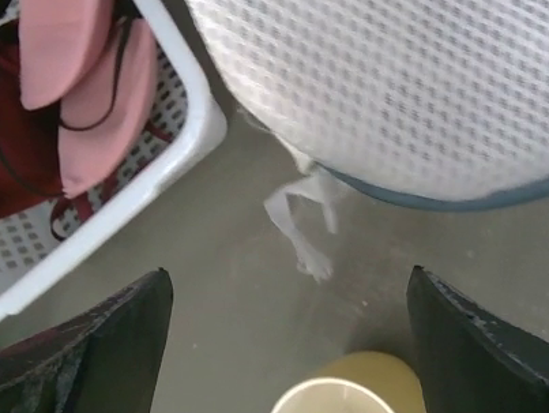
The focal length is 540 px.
Question: What depth would a depth sensor at the camera report for the point at (32, 128)? No need to be exact. Reply in plain English.
Answer: Maybe 42 centimetres.

Question: Can you estimate how far the point at (244, 164) is from the point at (18, 100)? No need to be exact. Reply in plain English.
Answer: The distance is about 18 centimetres.

Question: Which is further into the scene, the point at (112, 218) or the point at (18, 100)? Reply in plain English.
Answer: The point at (18, 100), by depth.

